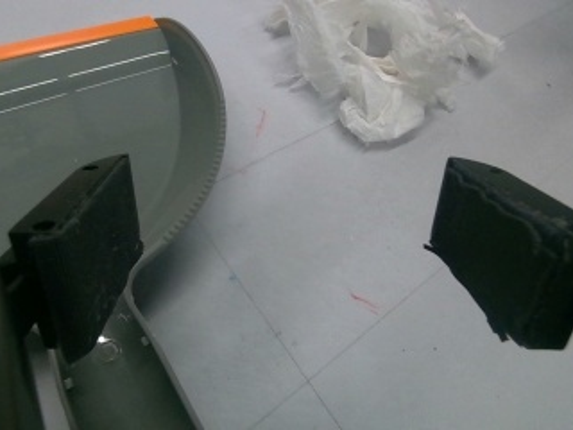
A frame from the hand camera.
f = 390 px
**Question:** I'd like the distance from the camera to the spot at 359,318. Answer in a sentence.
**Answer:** The z-distance from the camera to the spot at 359,318 is 6.4 inches.

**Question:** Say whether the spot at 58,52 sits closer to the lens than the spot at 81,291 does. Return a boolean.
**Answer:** false

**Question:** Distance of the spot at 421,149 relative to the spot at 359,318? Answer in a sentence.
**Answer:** The estimated distance from the spot at 421,149 to the spot at 359,318 is 4.1 inches.

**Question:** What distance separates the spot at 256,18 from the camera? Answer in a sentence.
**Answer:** Looking through the camera, the spot at 256,18 is about 9.3 inches away.

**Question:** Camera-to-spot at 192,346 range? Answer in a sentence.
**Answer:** From where the picture was taken, the spot at 192,346 is about 5.6 inches away.

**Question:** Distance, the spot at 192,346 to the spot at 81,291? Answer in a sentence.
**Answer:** The spot at 192,346 and the spot at 81,291 sit about 3.2 inches from each other.

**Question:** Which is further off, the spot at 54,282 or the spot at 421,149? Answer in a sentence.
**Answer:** Of the spot at 54,282 and the spot at 421,149, the one farther from the camera is the spot at 421,149.

